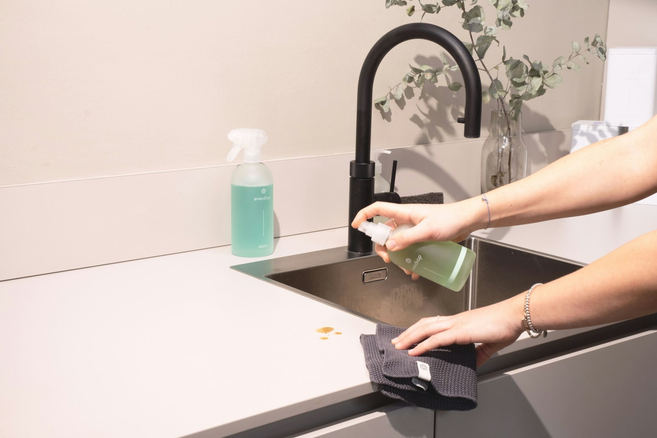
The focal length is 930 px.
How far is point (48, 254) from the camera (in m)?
1.56
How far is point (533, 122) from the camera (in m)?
2.21
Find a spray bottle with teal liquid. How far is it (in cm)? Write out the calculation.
Pixel: (251, 196)
Endpoints: (247, 128), (254, 255)
Size in the image = sqrt((254 - 247)**2 + (255 - 128)**2) = 127 px
Physical size ~ 22.3 cm
Depth = focal length * physical size / size in the image = 930 * 22.3 / 127 = 163.3 cm
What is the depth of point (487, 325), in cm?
125.4
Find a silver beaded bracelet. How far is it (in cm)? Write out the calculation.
Pixel: (529, 318)
Endpoints: (529, 288), (533, 337)
Size in the image = sqrt((533 - 529)**2 + (337 - 288)**2) = 49 px
Physical size ~ 6.6 cm
Depth = focal length * physical size / size in the image = 930 * 6.6 / 49 = 125.3 cm
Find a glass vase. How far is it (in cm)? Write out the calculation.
Pixel: (503, 152)
Endpoints: (499, 186), (508, 113)
Size in the image = sqrt((508 - 499)**2 + (186 - 113)**2) = 74 px
Physical size ~ 15.5 cm
Depth = focal length * physical size / size in the image = 930 * 15.5 / 74 = 194.8 cm
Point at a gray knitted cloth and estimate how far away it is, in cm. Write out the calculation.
Pixel: (422, 372)
Endpoints: (363, 351), (476, 391)
Size in the image = sqrt((476 - 363)**2 + (391 - 351)**2) = 120 px
Physical size ~ 15.6 cm
Depth = focal length * physical size / size in the image = 930 * 15.6 / 120 = 120.9 cm
